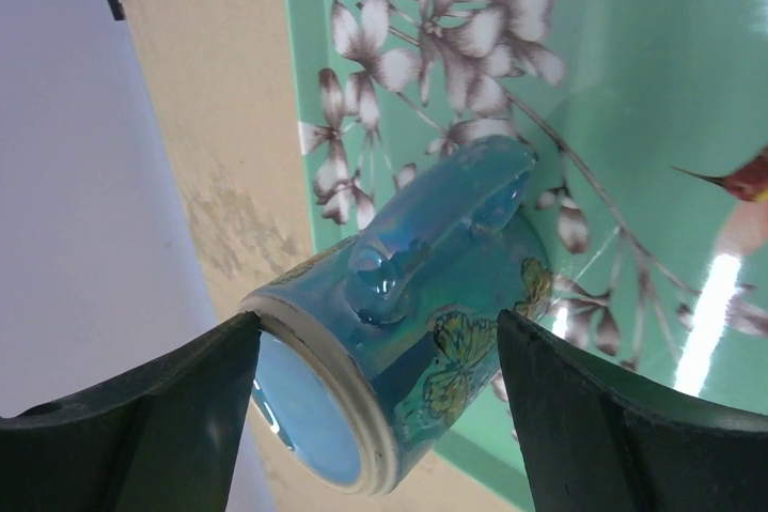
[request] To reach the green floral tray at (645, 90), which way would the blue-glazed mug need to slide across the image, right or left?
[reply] right
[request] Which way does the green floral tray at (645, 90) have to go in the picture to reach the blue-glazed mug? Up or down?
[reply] down
